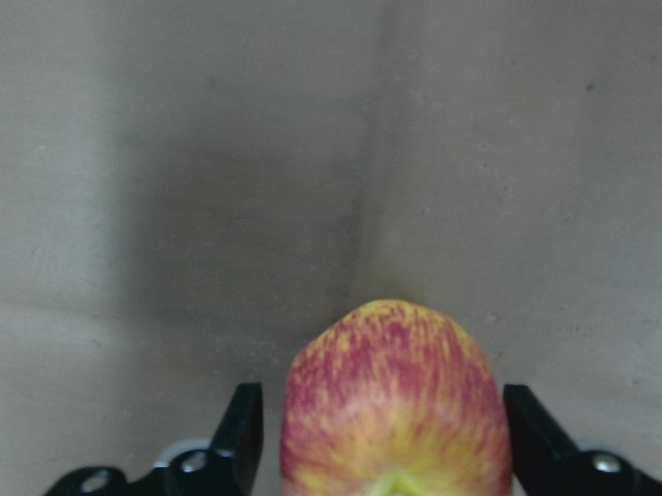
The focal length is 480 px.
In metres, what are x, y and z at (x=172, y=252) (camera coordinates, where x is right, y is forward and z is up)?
(-0.056, 0.161, -0.002)

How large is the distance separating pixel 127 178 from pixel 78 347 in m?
0.07

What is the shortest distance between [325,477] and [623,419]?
0.12 metres

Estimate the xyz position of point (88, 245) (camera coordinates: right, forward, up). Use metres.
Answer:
(-0.084, 0.162, 0.001)

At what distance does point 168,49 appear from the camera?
0.467 feet

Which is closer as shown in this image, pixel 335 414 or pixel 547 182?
pixel 335 414

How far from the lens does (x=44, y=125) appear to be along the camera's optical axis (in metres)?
0.15

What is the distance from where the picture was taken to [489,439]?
0.11 metres

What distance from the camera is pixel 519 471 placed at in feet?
0.39

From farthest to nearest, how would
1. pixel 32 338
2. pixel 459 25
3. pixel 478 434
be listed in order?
pixel 32 338
pixel 459 25
pixel 478 434

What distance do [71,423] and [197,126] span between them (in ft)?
0.41

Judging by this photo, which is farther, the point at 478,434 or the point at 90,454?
the point at 90,454

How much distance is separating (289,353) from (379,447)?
6.9 centimetres

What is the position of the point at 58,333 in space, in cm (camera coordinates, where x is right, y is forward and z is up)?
(-10.0, 17.2, -3.1)

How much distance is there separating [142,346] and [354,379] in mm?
93

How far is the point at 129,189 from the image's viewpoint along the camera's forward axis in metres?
0.15

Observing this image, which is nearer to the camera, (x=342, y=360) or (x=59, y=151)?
(x=342, y=360)

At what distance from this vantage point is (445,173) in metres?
0.15

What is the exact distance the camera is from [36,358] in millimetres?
175

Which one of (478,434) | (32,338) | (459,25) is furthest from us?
(32,338)

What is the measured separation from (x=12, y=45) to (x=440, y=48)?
12.8cm

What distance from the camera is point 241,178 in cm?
15.2

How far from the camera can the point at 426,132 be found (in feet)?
0.48
